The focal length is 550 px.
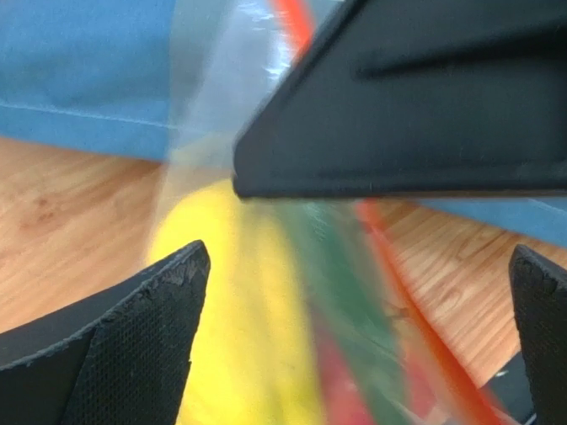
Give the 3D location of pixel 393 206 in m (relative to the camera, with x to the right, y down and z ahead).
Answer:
(0.081, -0.004, 0.395)

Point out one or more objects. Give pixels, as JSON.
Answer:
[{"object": "yellow banana", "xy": [218, 350]}, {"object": "orange-red zipper strip", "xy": [422, 312]}, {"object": "green vegetable", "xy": [346, 287]}]

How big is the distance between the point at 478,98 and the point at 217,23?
23.2 centimetres

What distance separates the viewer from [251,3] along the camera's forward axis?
0.289 meters

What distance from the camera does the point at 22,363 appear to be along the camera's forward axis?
0.077 m

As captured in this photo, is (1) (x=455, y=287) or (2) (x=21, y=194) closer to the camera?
(1) (x=455, y=287)

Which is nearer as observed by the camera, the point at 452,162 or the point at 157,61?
the point at 452,162

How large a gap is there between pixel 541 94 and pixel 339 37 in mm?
40

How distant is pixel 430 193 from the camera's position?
0.088 meters

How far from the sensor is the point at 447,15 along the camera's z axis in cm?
8.8

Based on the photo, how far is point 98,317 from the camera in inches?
3.91

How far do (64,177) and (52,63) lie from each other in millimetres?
116

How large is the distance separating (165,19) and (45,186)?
17.1 cm

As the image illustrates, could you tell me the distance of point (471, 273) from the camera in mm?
376

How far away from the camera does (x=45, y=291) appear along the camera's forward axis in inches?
14.76

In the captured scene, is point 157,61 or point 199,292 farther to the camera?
point 157,61

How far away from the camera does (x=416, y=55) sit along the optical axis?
89 millimetres

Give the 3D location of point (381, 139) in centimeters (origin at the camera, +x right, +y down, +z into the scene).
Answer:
(1.8, -1.3, 9.6)
